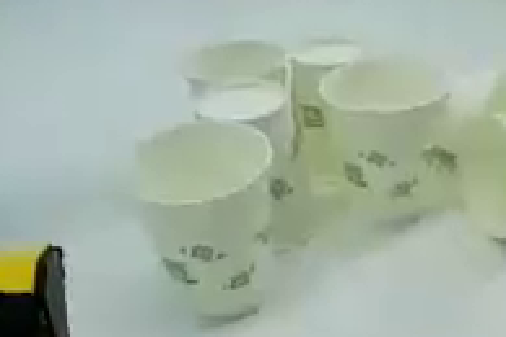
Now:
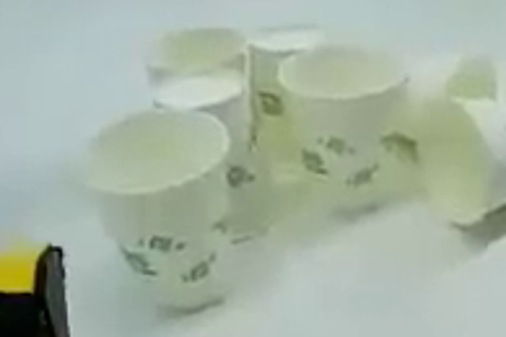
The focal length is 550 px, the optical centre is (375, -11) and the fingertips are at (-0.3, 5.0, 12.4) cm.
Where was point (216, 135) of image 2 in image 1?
[259, 147]
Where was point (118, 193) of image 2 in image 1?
[162, 203]
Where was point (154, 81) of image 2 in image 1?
[194, 93]
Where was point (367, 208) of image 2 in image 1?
[406, 220]
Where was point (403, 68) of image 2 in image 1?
[443, 83]
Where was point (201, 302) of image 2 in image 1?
[238, 310]
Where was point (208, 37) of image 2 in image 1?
[246, 50]
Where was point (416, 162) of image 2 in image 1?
[455, 174]
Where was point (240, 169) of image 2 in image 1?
[281, 182]
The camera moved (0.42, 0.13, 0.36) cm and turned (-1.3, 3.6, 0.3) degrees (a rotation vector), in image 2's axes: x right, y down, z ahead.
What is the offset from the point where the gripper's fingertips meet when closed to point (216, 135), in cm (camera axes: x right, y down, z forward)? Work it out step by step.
Match in image 1: (259, 147)
Lens distortion: too large to triangulate
Estimated depth ≈ 24.7 cm
Right of the camera ≈ -7.6 cm
Down from the camera ≈ 6.9 cm
From the fingertips = (right, down, depth) − fingertips = (-7.6, 6.9, 24.7) − (-0.3, 5.0, 12.4) = (-7.3, 1.9, 12.3) cm
Between the fingers? no
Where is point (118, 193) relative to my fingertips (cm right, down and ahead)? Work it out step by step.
Match in image 1: (162, 203)
Lens distortion: too large to triangulate
Estimated depth ≈ 19.4 cm
Right of the camera ≈ -10.4 cm
Down from the camera ≈ 8.3 cm
From the fingertips = (right, down, depth) − fingertips = (-10.4, 8.3, 19.4) − (-0.3, 5.0, 12.4) = (-10.1, 3.3, 7.0) cm
Between the fingers? no
